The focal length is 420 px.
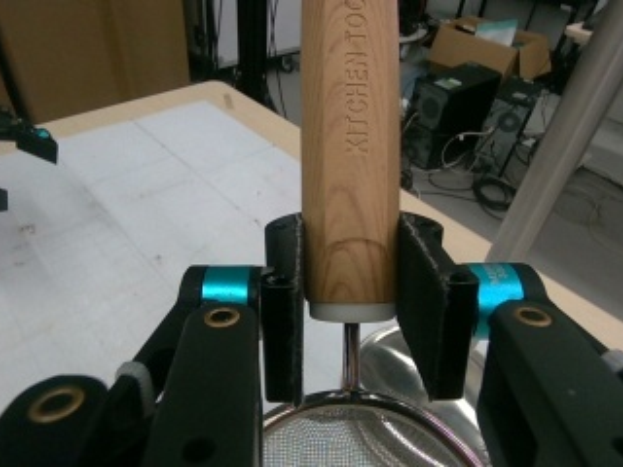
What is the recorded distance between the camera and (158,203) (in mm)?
512

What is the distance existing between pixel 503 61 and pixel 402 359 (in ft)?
7.57

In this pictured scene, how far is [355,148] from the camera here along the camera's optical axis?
9.6 centimetres

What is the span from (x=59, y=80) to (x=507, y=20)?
2.35m

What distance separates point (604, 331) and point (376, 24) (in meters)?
0.44

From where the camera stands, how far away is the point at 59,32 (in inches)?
58.50

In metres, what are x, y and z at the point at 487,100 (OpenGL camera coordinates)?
(0.710, 0.538, -1.711)

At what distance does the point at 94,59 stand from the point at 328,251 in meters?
1.87

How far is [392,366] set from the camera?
1.173 feet

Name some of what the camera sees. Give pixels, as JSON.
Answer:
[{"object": "round metal mesh bowl", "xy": [361, 434]}]

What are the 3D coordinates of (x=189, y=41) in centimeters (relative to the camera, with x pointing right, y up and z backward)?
(-60.2, 94.8, -207.3)

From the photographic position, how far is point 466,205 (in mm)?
1633

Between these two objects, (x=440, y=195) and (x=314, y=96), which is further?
(x=440, y=195)

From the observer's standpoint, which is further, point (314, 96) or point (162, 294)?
point (162, 294)

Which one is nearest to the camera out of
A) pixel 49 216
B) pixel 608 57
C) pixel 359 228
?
pixel 359 228

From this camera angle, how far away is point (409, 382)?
0.35 metres

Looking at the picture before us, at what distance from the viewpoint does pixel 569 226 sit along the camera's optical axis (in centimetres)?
160.9

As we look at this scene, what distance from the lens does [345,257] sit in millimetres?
94
